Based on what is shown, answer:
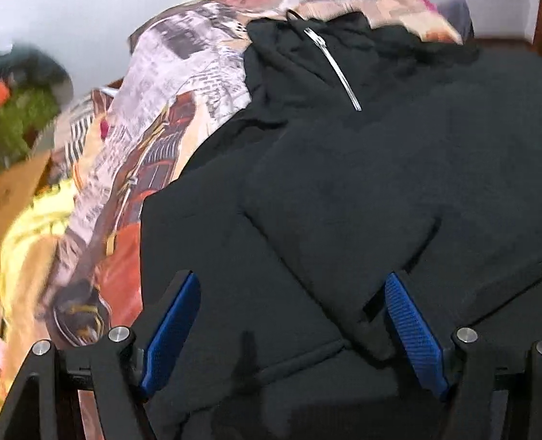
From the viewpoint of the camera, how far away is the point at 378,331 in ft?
0.449

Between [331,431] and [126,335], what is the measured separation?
11.5 cm

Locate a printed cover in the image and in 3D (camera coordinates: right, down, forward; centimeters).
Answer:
[176, 80], at (-17.0, -24.0, 45.9)

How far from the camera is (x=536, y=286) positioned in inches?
4.45

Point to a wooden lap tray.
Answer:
(2, 206)

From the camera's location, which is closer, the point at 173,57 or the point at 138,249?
the point at 138,249

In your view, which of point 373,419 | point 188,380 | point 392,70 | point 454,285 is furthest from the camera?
point 392,70

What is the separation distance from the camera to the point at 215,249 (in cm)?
23.6

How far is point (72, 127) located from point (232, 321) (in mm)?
936

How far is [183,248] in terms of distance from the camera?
0.835ft

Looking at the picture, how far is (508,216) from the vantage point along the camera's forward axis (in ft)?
0.476

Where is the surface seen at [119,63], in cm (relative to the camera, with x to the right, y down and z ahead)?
(-81.3, -79.5, 124.5)

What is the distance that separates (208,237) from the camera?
0.811 ft

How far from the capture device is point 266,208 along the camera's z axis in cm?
21.4

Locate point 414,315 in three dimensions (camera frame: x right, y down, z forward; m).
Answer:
(0.045, 0.031, 0.083)

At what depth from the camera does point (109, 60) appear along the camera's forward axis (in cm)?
121.6

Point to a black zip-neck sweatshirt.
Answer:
(388, 177)

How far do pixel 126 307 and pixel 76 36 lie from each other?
5.023ft

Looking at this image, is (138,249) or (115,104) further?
(115,104)

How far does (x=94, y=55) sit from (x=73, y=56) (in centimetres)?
13.4
